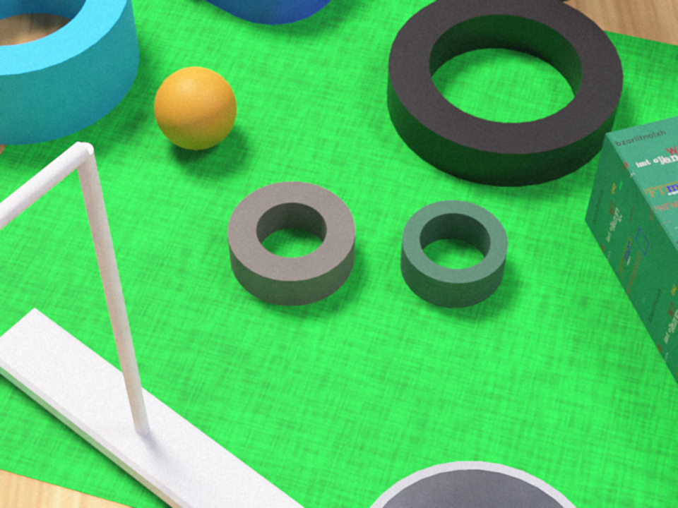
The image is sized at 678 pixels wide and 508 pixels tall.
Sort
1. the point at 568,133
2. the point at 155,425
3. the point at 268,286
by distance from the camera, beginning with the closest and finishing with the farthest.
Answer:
the point at 155,425, the point at 268,286, the point at 568,133

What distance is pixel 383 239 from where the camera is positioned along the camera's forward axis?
62.3 centimetres

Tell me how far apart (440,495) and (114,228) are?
24.2 cm

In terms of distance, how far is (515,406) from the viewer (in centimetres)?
56.8

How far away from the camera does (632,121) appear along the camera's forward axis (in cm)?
67.0

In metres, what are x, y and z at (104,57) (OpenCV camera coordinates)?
(-0.113, -0.095, 0.645)

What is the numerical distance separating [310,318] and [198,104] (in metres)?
0.116

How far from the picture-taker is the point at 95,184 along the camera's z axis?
421mm

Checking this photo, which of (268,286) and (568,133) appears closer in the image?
(268,286)

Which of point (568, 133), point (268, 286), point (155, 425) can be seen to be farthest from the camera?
point (568, 133)

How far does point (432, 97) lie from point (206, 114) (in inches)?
4.32

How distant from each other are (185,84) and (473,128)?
0.452 ft

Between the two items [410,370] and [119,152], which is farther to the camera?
[119,152]

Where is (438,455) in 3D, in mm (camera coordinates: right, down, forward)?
(41, 84, 553)

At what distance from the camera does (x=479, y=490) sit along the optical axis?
17.74 inches

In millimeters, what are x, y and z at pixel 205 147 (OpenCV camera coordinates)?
(-64, -52, 642)

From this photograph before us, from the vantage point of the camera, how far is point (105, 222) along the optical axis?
0.437 meters

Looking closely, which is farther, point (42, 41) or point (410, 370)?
point (42, 41)

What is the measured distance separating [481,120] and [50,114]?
0.208m

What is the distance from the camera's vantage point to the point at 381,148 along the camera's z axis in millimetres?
658

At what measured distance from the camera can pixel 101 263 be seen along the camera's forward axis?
453mm

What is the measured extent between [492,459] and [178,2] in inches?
12.46

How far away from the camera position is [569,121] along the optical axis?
2.091 ft
